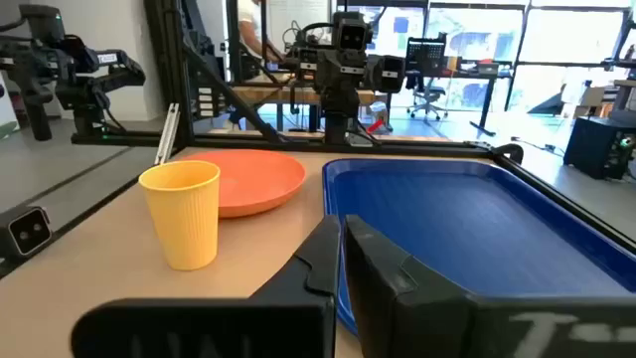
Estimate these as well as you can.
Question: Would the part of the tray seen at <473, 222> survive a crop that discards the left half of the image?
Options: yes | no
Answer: yes

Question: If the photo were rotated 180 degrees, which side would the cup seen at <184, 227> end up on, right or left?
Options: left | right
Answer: right

